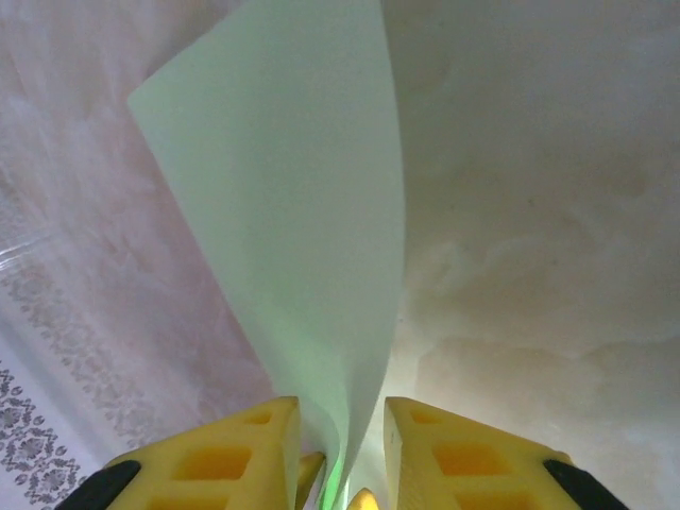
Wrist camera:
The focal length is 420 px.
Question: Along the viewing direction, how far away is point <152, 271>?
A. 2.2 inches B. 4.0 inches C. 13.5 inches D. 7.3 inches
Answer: D

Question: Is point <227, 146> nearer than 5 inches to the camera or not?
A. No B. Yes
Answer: B

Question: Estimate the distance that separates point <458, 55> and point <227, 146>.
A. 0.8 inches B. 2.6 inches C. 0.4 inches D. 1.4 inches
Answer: B

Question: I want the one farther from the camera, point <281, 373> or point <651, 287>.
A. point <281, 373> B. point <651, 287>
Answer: A

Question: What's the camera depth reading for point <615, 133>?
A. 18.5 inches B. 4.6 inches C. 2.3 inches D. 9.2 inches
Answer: C

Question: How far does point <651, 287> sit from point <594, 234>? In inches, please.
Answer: 0.5 inches

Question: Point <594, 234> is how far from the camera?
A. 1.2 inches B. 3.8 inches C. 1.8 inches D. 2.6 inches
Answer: D

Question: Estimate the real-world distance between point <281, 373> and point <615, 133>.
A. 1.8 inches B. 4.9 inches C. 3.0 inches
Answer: B

